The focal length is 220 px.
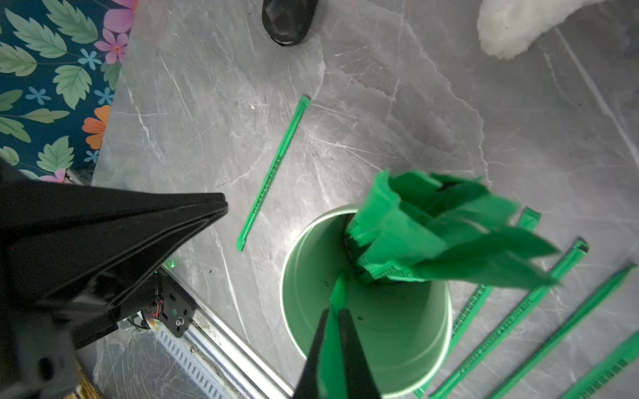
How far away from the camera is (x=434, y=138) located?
25.2cm

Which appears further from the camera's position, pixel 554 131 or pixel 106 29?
pixel 106 29

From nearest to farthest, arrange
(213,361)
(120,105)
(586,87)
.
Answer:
(586,87) → (213,361) → (120,105)

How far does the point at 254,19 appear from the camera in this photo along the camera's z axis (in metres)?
0.32

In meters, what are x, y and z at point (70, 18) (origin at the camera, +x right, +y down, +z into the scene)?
(-0.457, -0.285, 0.393)

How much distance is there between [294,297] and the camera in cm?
16.2

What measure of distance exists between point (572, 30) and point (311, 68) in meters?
0.27

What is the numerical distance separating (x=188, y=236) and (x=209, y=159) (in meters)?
0.26

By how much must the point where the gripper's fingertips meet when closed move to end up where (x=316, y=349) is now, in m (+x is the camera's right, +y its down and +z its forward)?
(-0.005, -0.005, -0.025)

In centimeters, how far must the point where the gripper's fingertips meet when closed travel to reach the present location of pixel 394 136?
21.9

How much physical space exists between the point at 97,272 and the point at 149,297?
0.38 m

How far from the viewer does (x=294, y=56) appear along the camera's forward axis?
300 millimetres

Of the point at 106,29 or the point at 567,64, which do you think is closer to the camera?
the point at 567,64

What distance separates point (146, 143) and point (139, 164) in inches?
1.57

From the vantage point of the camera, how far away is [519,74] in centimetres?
22.4

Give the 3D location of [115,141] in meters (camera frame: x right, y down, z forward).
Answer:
(-0.415, -0.094, 0.432)

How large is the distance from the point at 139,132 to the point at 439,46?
49.9cm

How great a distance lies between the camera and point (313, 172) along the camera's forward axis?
0.30 metres

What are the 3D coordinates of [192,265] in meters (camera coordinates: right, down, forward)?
(-0.236, 0.116, 0.385)

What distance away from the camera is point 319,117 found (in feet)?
0.97

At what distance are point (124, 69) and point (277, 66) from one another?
12.88 inches

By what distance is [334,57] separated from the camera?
0.930 feet

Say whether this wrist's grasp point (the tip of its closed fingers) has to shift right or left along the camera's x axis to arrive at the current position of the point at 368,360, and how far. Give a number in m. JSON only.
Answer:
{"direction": "right", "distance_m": 0.027}

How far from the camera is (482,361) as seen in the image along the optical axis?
0.820 feet

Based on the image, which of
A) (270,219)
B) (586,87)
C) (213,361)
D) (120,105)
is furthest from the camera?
(120,105)

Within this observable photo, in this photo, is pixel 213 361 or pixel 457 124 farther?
pixel 213 361

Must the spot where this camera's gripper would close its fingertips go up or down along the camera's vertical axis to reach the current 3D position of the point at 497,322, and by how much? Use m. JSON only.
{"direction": "down", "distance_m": 0.079}
